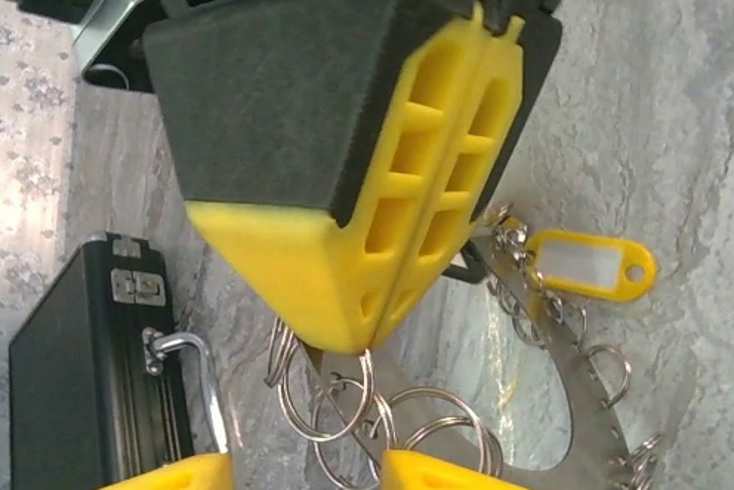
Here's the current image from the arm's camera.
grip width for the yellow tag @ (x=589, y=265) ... 1in
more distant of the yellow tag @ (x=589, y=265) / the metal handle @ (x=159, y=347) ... the metal handle
